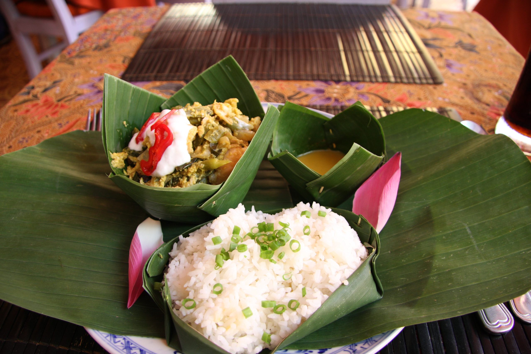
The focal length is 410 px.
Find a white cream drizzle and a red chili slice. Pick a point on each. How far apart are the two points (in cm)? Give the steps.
White cream drizzle: at (176, 145), depth: about 32.5 cm
Red chili slice: at (157, 147), depth: about 32.8 cm
Difference in the image plane: about 1.6 cm
Depth difference = 32.8 - 32.5 = 0.3 cm
Distance = sqrt(difference in the image plane^2 + depth difference^2) = sqrt(1.6^2 + 0.3^2) = 1.6 cm
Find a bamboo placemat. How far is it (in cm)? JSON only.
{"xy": [287, 43], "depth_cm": 61.4}
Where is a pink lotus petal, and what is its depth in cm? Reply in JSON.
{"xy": [141, 254], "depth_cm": 30.8}
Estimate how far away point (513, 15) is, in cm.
69.7
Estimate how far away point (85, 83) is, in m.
0.544
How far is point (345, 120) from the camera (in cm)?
38.4
